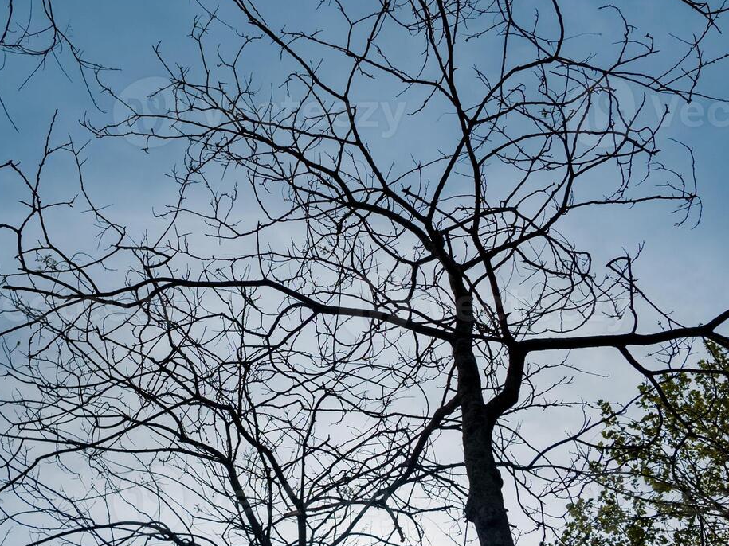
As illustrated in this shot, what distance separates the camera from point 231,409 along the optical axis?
12.3 feet

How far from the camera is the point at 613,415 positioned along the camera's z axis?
309 cm

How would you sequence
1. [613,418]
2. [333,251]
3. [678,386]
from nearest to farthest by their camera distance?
[613,418]
[333,251]
[678,386]

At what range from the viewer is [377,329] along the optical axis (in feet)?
11.7

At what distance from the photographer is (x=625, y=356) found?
11.6 ft

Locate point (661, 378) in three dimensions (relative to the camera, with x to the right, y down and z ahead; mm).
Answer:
(1390, 504, 3899)

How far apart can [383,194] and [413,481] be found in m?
1.30

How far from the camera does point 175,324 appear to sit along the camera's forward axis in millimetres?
3562

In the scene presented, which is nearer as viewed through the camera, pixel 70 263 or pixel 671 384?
pixel 70 263

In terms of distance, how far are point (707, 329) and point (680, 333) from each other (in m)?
0.11

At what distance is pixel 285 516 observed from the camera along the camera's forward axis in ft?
10.0

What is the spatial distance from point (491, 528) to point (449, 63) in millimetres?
1712

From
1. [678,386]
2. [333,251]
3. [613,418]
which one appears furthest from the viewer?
[678,386]

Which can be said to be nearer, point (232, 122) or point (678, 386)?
point (232, 122)

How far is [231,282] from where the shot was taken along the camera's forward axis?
339 cm

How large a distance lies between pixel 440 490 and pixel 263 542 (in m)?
0.93

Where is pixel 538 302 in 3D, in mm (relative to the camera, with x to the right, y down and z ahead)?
(761, 132, 3604)

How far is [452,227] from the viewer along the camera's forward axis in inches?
135

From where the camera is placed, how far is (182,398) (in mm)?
3790

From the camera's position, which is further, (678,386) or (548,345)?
(678,386)

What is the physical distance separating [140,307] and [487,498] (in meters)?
1.68

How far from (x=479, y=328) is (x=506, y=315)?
5.0 inches

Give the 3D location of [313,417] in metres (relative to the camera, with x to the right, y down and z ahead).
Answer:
(-0.25, 0.69, 3.72)
